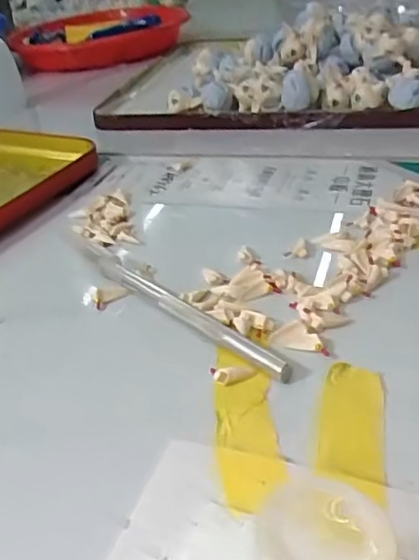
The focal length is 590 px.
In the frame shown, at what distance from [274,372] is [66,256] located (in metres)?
0.132

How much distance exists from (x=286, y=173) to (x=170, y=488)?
23.8cm

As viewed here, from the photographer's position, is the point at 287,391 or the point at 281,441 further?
the point at 287,391

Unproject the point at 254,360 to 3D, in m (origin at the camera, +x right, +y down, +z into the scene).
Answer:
(0.017, 0.030, 0.218)

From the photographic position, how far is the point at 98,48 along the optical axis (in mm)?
639

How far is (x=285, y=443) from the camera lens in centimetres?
18.7

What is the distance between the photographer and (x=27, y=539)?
0.542 feet

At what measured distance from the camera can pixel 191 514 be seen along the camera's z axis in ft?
0.540

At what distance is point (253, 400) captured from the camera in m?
0.206

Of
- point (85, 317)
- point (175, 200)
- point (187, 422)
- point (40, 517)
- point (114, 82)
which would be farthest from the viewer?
point (114, 82)

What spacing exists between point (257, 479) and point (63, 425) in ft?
0.241

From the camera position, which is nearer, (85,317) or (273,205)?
(85,317)

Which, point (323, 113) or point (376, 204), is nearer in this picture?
point (376, 204)

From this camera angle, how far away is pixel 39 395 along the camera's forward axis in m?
0.219

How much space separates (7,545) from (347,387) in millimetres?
121

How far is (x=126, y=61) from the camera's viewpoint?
0.657 metres

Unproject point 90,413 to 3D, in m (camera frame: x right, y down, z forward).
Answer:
(-0.043, 0.048, 0.209)

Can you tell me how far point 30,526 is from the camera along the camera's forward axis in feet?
0.555

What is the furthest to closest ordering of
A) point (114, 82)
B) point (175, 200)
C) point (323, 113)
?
point (114, 82) → point (323, 113) → point (175, 200)

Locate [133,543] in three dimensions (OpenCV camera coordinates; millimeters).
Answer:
(-21, 73, 159)

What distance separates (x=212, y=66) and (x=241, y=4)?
19.34 inches

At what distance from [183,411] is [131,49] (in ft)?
1.767

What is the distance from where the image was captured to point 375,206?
12.24 inches
